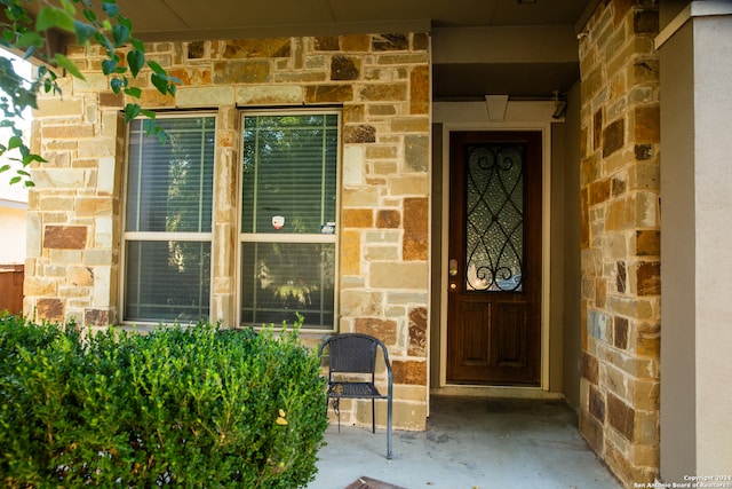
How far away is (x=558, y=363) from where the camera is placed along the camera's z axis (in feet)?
12.4

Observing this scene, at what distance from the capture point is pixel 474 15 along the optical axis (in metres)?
3.05

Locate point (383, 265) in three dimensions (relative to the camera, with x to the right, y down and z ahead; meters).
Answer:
(0.12, 0.14, 3.12)

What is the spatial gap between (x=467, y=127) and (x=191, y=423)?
130 inches

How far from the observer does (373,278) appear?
312 centimetres

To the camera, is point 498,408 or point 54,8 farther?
point 498,408

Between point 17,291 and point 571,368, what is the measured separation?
5.55 m

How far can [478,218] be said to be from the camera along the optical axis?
393 centimetres

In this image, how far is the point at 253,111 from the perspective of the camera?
3.38 meters

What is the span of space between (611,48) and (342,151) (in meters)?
1.79

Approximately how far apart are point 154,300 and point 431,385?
2.38 meters

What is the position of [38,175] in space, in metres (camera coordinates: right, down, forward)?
(-2.53, -0.53, 3.47)

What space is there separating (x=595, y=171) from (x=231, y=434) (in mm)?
2593

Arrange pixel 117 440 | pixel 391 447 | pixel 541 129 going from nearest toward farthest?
pixel 117 440, pixel 391 447, pixel 541 129

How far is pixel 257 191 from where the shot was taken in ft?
11.1

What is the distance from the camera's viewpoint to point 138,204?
11.5 ft

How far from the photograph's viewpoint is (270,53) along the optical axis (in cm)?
328

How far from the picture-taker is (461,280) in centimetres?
394

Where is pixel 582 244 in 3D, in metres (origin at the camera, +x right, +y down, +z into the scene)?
(1.46, 0.00, 3.02)

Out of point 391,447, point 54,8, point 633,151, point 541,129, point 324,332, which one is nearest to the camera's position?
point 54,8

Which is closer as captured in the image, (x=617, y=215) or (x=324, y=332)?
(x=617, y=215)

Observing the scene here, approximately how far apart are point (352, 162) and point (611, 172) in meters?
1.62

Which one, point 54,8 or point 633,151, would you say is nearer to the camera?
point 54,8
